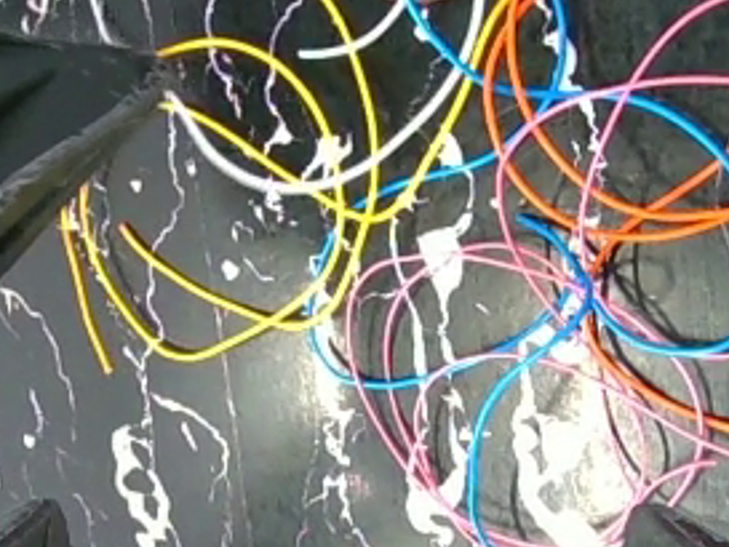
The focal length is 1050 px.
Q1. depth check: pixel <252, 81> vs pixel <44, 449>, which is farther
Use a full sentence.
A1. Of pixel <252, 81> and pixel <44, 449>, the one with the larger depth is pixel <44, 449>.

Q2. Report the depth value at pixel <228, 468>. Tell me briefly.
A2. The depth of pixel <228, 468> is 35.9 centimetres.

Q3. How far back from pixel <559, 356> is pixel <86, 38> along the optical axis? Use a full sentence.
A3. The depth offset of pixel <86, 38> relative to pixel <559, 356> is 8.5 centimetres.

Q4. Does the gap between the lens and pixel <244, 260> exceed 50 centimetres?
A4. No.

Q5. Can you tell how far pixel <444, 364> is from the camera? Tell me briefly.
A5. Pixel <444, 364> lies at roughly 30.5 centimetres from the camera.

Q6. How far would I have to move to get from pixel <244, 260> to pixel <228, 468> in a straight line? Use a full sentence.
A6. The direct distance between pixel <244, 260> and pixel <228, 468> works out to 7.4 centimetres.

